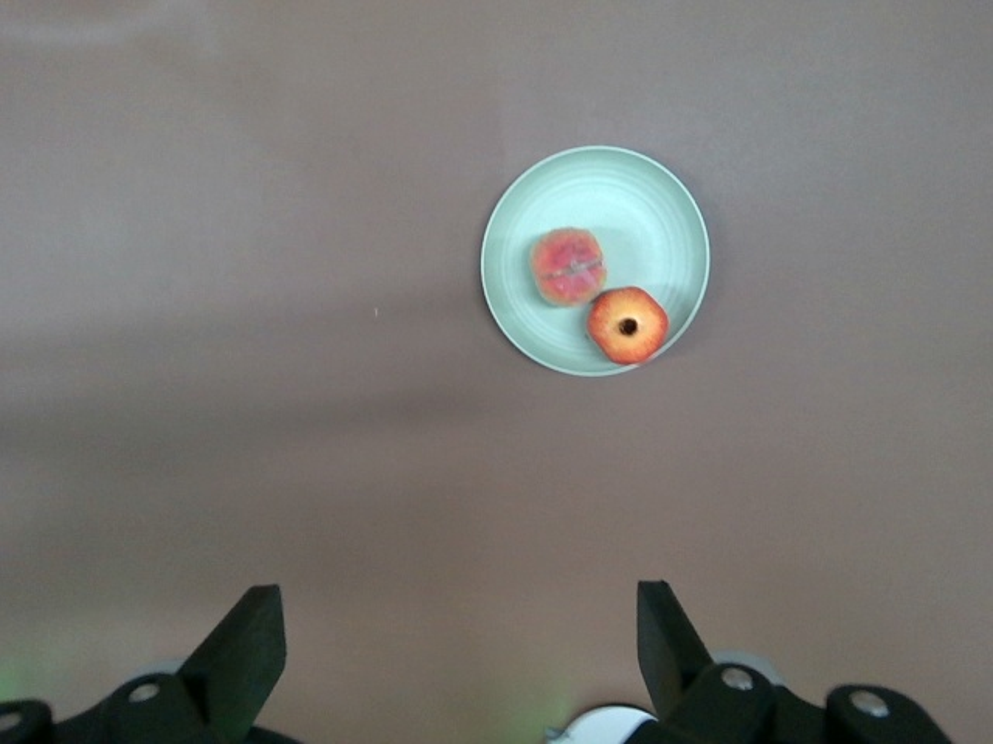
How far across, left or right, is the fruit at x=626, y=321 from the jaws? Tell me briefly.

About 13.2 cm to the right.

How much more forward travel do the fingers need to be level with the fruit at x=626, y=321? Tell me briefly.

The fruit at x=626, y=321 is 40.8 cm ahead.

